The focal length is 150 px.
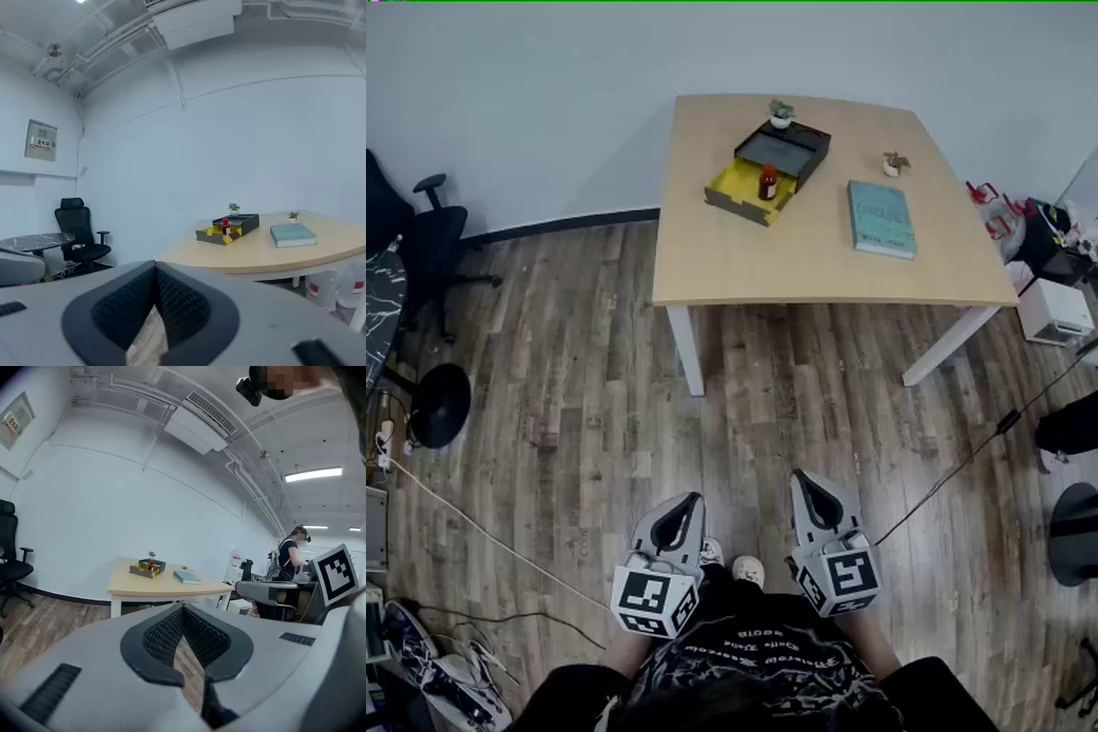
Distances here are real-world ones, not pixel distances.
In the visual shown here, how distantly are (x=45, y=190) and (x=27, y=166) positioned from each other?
0.415 metres

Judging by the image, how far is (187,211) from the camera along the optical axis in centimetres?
160.6

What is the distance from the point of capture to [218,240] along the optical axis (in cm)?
71.6

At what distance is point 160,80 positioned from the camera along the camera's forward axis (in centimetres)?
184.1

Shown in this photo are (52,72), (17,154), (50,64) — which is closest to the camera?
(17,154)

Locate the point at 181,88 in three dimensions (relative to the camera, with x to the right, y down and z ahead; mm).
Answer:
(19, -1221, 1746)

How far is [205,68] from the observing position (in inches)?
65.82

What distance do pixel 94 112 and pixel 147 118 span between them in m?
1.180

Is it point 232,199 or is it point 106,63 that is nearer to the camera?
point 232,199

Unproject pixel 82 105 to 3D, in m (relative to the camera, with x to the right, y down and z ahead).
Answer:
(-1.895, -1.566, 2.270)

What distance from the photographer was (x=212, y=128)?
160.3cm

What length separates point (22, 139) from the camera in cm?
122.8

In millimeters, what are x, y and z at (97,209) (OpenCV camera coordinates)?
(-1290, 415, 1974)

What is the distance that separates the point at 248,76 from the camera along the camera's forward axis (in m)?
1.526

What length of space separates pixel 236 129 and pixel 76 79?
2673mm

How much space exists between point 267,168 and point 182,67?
5.569ft

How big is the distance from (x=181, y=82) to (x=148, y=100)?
510 millimetres

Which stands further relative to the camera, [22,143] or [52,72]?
[52,72]

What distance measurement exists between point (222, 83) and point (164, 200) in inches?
61.62

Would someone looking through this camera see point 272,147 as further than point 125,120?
No

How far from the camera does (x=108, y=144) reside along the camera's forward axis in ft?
6.576

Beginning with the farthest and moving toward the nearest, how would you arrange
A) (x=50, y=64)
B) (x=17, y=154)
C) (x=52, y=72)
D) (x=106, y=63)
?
1. (x=106, y=63)
2. (x=52, y=72)
3. (x=50, y=64)
4. (x=17, y=154)

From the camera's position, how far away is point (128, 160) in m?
1.873
